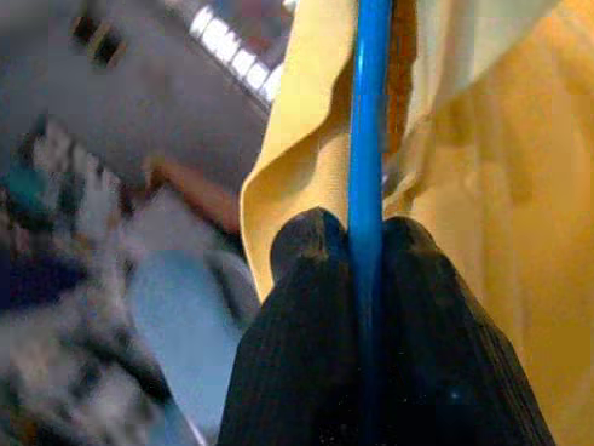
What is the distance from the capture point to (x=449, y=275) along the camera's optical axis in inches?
2.84

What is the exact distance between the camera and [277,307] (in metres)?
0.067

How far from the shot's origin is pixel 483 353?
61 mm

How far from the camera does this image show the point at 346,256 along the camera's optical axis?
8.0cm

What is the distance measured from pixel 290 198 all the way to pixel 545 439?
3.30 inches

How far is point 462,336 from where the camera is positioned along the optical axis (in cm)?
6.2

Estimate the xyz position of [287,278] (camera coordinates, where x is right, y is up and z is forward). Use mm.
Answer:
(-1, -8, 72)

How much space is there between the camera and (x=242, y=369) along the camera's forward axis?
0.063 metres

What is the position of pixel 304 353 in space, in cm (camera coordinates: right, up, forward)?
(0.1, -1.6, 5.9)

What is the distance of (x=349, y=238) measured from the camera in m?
0.086

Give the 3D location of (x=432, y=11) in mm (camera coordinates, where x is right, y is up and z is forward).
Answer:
(27, 42, 96)

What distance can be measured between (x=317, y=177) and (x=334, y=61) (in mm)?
27

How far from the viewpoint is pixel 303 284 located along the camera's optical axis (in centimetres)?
6.9

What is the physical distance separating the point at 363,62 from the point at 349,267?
0.131 ft

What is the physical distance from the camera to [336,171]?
11.3 centimetres
